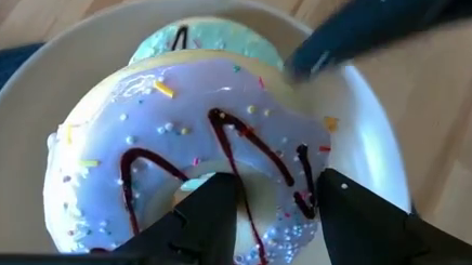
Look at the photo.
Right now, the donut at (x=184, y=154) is 3.6 centimeters from the gripper tips.
